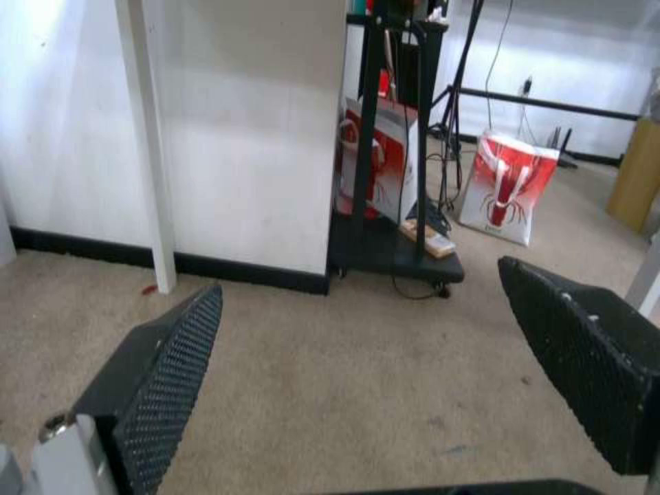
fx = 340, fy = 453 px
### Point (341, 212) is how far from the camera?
Somewhere near 3.9ft.

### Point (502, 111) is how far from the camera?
Somewhere near 8.9ft.

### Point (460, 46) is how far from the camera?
Somewhere near 8.1ft.

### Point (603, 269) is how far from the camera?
Somewhere near 4.4ft.

